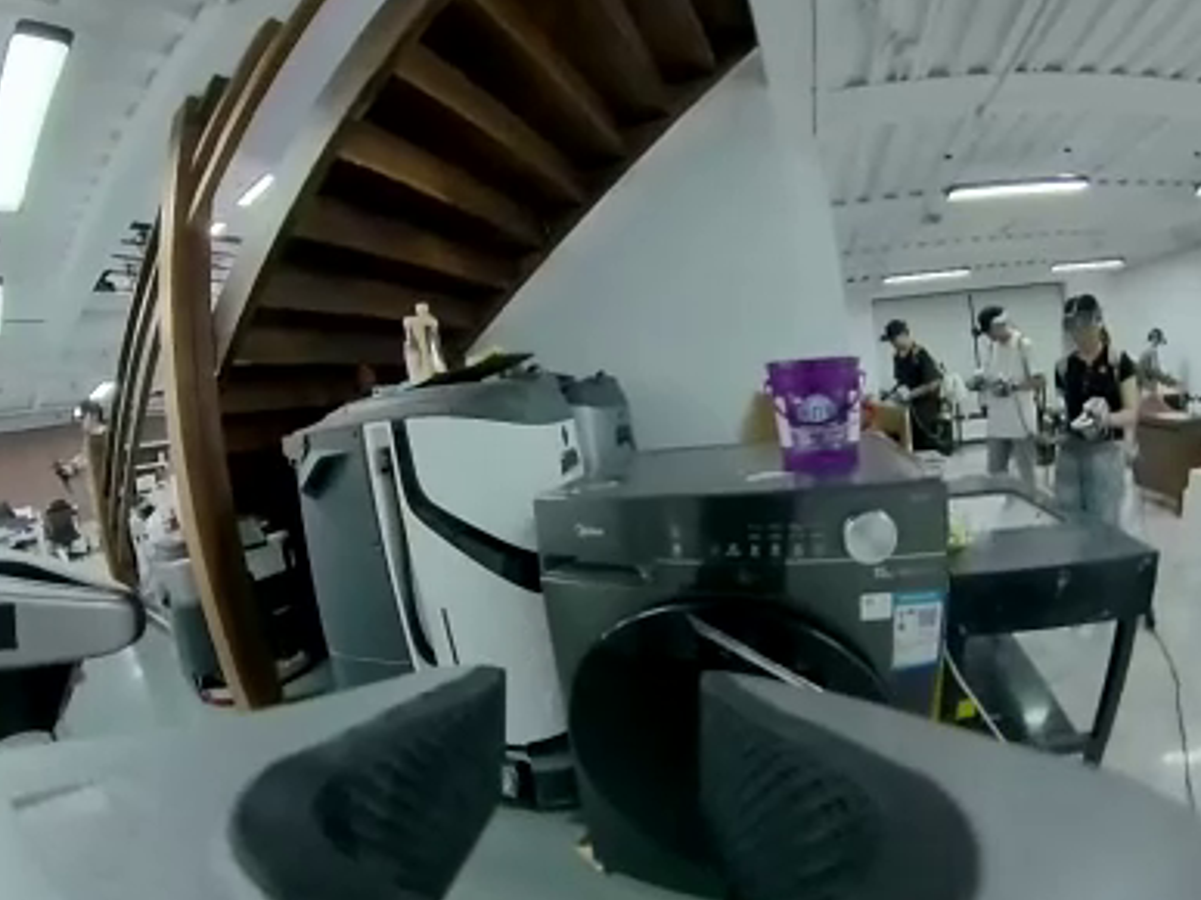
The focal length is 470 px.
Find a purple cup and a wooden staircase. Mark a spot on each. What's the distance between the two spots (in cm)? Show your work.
Purple cup: at (817, 408), depth: about 70.3 cm
Wooden staircase: at (445, 116), depth: about 121.9 cm
Difference in the image plane: about 125.3 cm
Depth difference = 121.9 - 70.3 = 51.6 cm
Straight-line distance = sqrt(difference in the image plane^2 + depth difference^2) = sqrt(125.3^2 + 51.6^2) = 135.5 cm
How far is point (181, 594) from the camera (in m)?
1.441
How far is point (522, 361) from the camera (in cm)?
112.6
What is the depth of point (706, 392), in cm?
200.1
